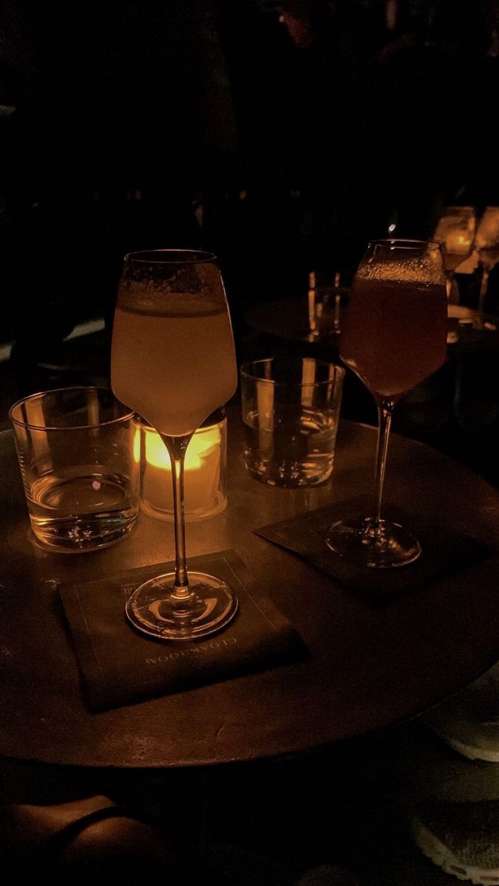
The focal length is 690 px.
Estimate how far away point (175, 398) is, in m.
0.606
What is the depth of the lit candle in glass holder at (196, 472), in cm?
82.8
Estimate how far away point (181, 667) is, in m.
0.564
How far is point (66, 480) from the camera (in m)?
0.779
